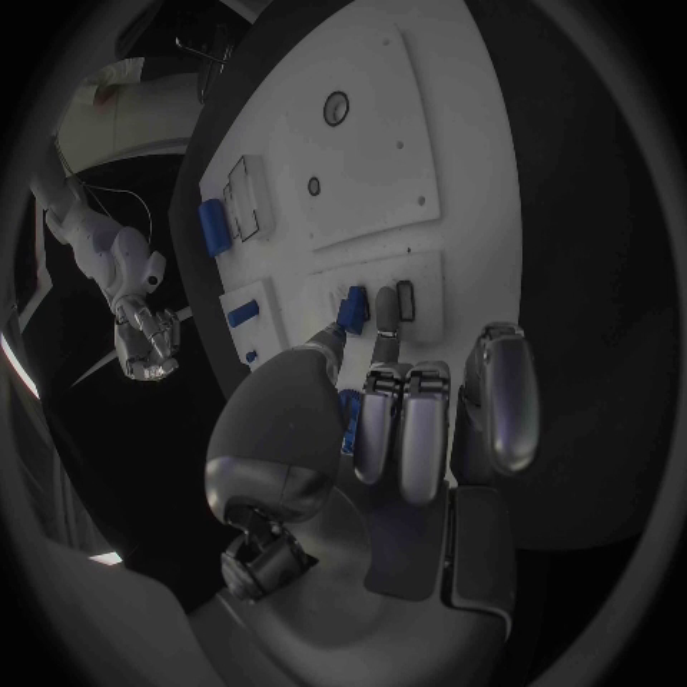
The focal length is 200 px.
> How much more distant than the spot at column 388, row 169 is the spot at column 311, row 255, in m? Digits only.
0.066
> Is the gap between the camera and the spot at column 490, row 276 smaller than 0.2 m? Reply YES or NO.
YES.
> Checking: how far is the spot at column 312, row 325 from my camera right now, in m? Digits only.
0.198
> Calculate the distance from the spot at column 402, row 286 to the spot at column 388, row 169. Report lengths in m. Digits only.
0.062
> What distance is the spot at column 354, row 327 from the camera at, in m? Digits only.
0.136
> From where this photo was taken, how far away is the spot at column 408, row 255, in m? Digits only.
0.118
> Along the viewing direction, how far away is the spot at column 402, row 286, in m? Digits only.
0.126
